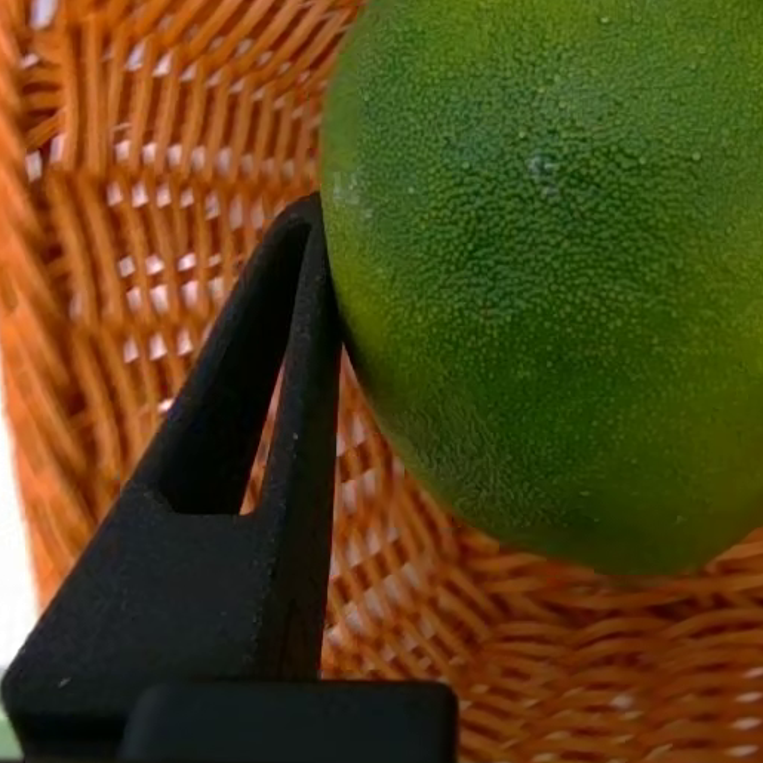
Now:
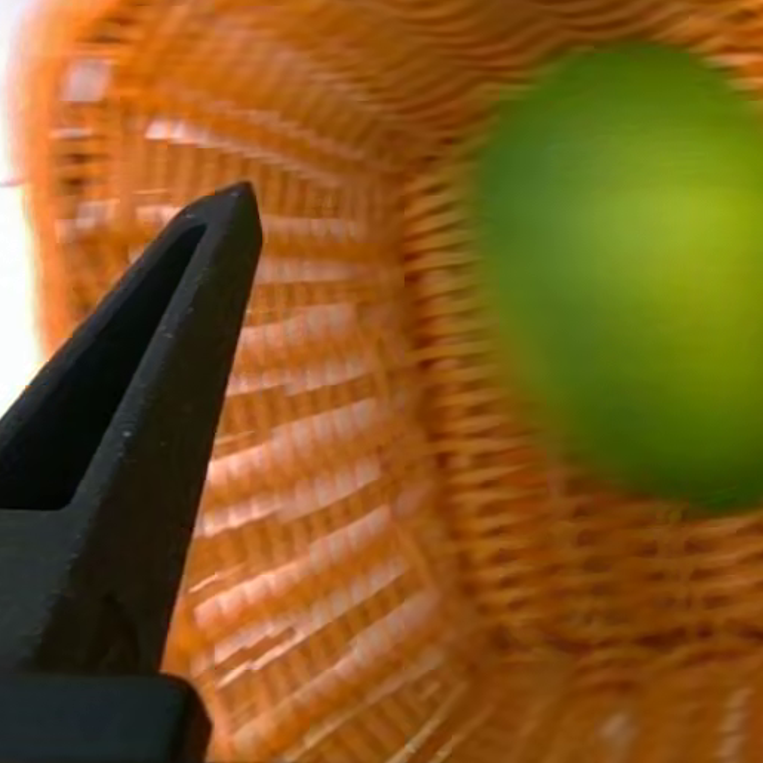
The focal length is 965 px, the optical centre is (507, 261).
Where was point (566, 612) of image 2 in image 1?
[569, 582]
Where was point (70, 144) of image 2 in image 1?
[33, 71]
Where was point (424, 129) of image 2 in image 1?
hidden
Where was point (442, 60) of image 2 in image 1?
out of view
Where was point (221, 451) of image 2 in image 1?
hidden
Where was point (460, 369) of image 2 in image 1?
hidden
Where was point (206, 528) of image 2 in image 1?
hidden
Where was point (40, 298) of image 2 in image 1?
[1, 239]
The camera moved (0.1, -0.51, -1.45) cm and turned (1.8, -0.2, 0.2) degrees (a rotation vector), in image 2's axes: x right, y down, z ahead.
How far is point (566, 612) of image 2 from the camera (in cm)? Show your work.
Same point in image 1: (569, 582)
Lens distortion: small
Corrected for the turn = (569, 582) rotated by (-1.8, 0.2, -0.2) degrees = (574, 616)
Disparity in x = 574 - 566 = 8 px, too small to triangulate
Estimated depth ~ 21.3 cm
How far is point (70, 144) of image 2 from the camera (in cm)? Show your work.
Same point in image 1: (33, 71)
Lens distortion: small
Corrected for the turn = (33, 71) rotated by (-1.8, 0.2, -0.2) degrees = (39, 104)
Disparity in y = 104 - 144 = -40 px
Pixels from centre = 104 - 261 = -157 px
Depth = (focal length * move down - pixels from centre * move ahead) / disparity = (965 * (-0.51) - (-157) * (-1.45)) / (-40) = (-492.15 - 227.65) / (-40) = -719.8 / (-40) = 18.0 cm
